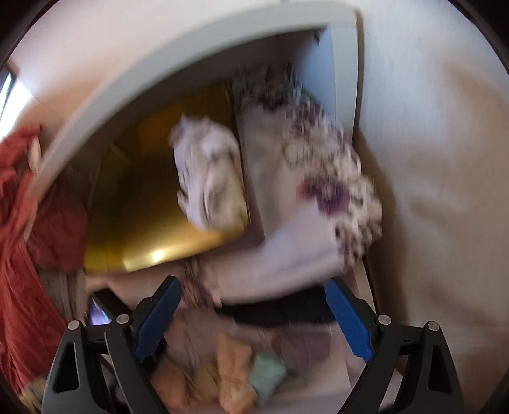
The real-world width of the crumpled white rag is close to 65 mm.
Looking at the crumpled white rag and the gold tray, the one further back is the gold tray.
